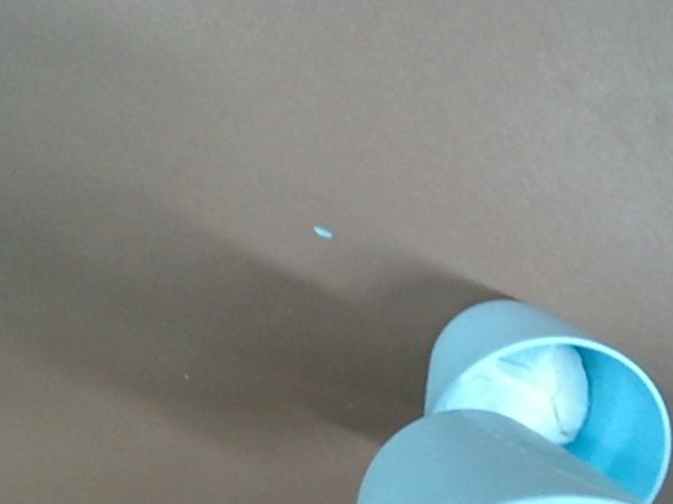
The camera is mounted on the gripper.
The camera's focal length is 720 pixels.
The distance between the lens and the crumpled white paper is 10.7 in.
